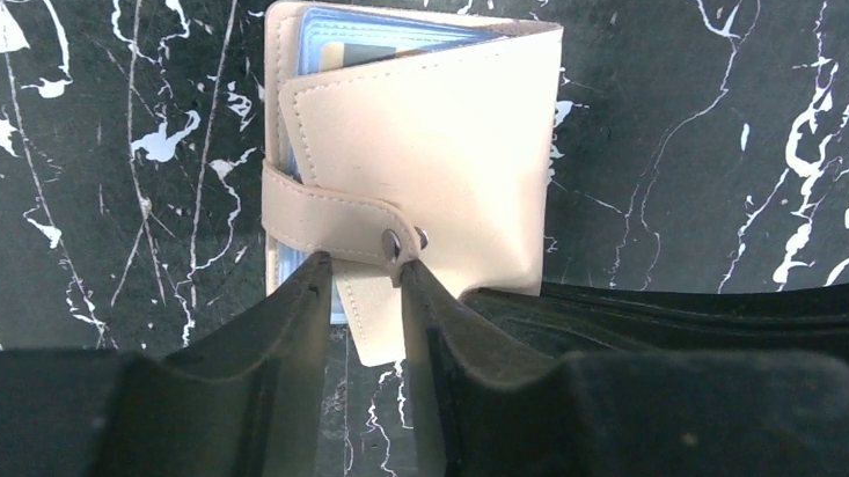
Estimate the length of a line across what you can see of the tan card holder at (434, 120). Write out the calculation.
Real span ≈ 8.1 cm
Edge pixels: (261, 177), (544, 201)
Span in the image = √((544 - 261)² + (201 - 177)²) = 284 px
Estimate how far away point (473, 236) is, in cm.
14.6
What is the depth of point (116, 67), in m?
0.129
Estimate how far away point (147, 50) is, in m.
0.128
